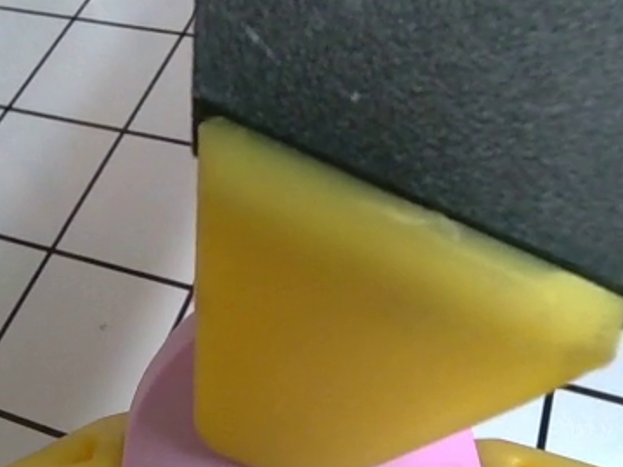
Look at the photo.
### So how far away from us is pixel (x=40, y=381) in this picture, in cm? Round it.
38 centimeters.

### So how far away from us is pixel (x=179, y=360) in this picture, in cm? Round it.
8 centimeters.

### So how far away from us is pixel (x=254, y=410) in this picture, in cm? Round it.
6 centimeters.

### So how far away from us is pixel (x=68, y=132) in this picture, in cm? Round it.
48 centimeters.

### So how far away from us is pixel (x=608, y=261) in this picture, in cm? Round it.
5 centimeters.

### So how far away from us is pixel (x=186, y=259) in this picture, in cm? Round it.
41 centimeters.

